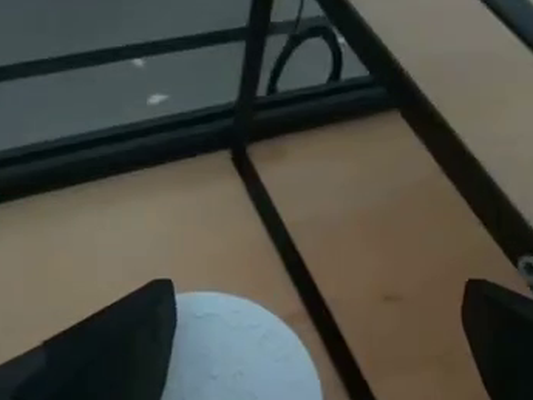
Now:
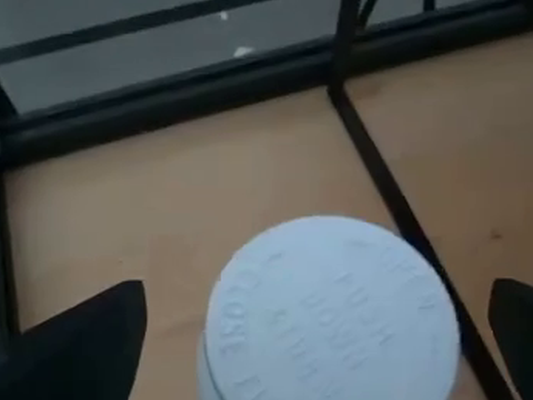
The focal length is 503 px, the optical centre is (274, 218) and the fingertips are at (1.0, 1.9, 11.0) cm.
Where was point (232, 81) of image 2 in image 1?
[138, 142]
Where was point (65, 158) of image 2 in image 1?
out of view
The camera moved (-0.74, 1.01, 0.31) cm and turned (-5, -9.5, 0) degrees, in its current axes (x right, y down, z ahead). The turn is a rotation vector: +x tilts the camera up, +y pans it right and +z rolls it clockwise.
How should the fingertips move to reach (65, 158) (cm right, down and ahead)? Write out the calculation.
Same point in image 1: out of view, so can't triangulate
Depth by eye ≈ 27.1 cm
Right of the camera = (x - centre x) · depth / focal length = (65 - 274) · 27.1 / 503 = -11.3 cm
Down from the camera = (y - centre y) · depth / focal length = (158 - 218) · 27.1 / 503 = -3.2 cm
Offset = (right, down, depth) - fingertips = (-11.3, -3.2, 27.1) - (1.0, 1.9, 11.0) = (-12.3, -5.1, 16.1) cm
Between the fingers? no
